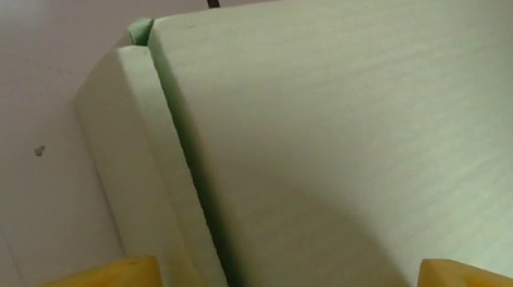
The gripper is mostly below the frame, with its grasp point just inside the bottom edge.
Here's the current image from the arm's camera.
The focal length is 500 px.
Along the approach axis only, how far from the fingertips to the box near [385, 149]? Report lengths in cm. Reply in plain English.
Along where the gripper points, the separation between its tips and the box near [385, 149] is 2.4cm.
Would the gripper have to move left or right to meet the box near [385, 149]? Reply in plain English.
Relative to the gripper, the box near [385, 149] is on the right.
